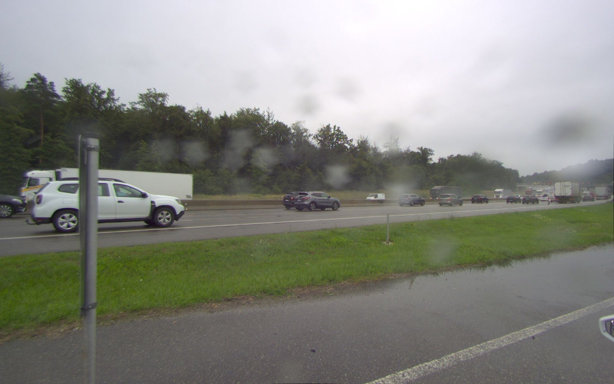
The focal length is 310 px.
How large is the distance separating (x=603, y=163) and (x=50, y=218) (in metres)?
14.3

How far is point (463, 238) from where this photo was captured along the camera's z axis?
988 cm

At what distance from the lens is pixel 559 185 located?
188 ft

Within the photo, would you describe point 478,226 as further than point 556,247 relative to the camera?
Yes

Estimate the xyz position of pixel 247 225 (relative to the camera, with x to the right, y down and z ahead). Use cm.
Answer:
(-213, 104, 1093)

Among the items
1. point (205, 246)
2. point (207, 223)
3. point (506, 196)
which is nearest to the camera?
point (205, 246)

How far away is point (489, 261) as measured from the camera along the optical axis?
7.36 m

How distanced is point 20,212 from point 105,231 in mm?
2050

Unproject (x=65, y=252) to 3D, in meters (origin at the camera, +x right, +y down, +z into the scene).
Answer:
(-4.50, 1.03, 5.81)

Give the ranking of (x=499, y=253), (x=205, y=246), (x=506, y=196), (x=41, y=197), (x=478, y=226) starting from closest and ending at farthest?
(x=205, y=246) < (x=499, y=253) < (x=41, y=197) < (x=478, y=226) < (x=506, y=196)

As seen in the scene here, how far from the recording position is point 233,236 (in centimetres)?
797

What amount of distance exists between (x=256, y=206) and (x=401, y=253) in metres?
24.1

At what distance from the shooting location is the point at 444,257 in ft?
23.1

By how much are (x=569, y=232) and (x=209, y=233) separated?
12814 mm

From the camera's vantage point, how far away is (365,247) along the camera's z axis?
874cm

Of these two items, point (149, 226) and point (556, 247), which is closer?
point (556, 247)

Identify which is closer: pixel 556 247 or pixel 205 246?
pixel 205 246

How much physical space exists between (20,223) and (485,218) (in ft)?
59.3

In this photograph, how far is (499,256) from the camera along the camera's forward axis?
762 cm

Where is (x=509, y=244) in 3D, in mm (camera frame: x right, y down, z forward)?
(5475, 1325, 8612)

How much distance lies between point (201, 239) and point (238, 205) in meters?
22.1

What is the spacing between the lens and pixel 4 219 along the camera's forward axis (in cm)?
838

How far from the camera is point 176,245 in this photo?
6863 mm
